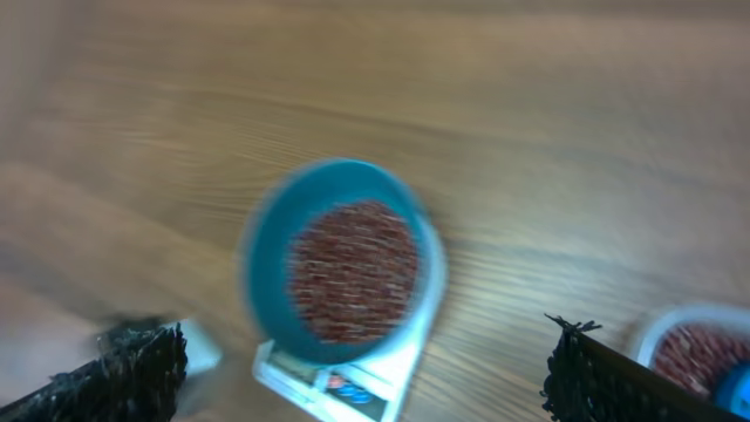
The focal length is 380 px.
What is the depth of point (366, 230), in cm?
35.5
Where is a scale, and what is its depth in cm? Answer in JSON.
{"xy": [353, 392], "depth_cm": 35.1}
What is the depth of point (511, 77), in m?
0.40
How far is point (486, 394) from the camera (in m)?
0.33
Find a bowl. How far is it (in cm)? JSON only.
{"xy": [334, 182], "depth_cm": 35.4}
